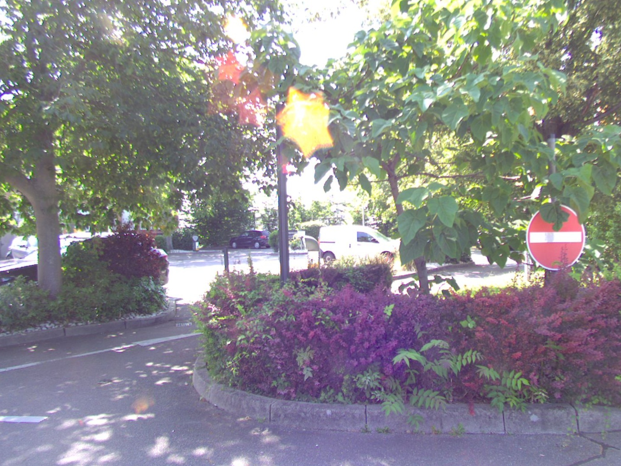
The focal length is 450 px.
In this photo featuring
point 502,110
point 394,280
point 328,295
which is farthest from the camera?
point 394,280

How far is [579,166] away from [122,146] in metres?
8.31

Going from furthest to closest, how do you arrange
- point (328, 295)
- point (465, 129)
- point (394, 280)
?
1. point (394, 280)
2. point (328, 295)
3. point (465, 129)

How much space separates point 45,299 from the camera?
26.7 feet

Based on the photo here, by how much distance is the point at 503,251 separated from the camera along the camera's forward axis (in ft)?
14.2

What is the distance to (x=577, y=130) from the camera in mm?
4611

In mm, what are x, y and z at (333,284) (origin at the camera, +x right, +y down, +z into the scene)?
(376, 788, 7082)

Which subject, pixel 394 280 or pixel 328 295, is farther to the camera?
pixel 394 280

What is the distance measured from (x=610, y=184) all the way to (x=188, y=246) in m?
34.7

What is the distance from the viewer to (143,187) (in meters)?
9.12

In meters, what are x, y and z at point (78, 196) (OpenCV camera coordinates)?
(-5.77, -0.90, 11.27)

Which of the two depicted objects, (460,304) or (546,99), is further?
(460,304)

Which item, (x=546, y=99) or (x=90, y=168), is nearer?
(x=546, y=99)

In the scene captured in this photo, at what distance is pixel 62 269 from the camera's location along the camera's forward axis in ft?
29.7

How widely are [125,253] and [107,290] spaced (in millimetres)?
1055

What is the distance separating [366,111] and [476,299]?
5457 millimetres

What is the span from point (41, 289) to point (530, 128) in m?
8.39

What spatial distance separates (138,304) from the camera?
9186mm

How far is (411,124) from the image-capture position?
364 cm

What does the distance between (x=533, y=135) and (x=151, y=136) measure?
5858mm

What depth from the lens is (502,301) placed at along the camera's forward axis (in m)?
7.42

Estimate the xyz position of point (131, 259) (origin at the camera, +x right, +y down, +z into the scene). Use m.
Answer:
(-3.89, 0.54, 9.82)

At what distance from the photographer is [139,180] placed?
957cm
